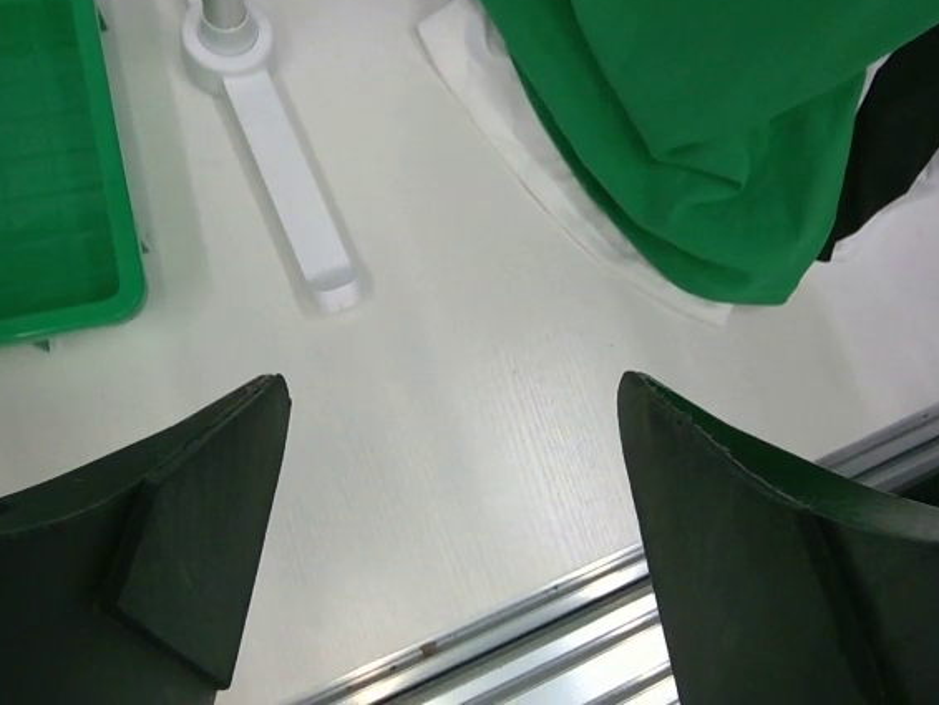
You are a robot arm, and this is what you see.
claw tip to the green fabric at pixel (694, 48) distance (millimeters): 280
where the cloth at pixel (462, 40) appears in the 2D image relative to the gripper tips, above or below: above
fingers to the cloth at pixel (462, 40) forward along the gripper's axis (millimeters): 339
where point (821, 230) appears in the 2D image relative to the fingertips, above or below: above
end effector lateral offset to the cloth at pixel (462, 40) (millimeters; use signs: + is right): 6
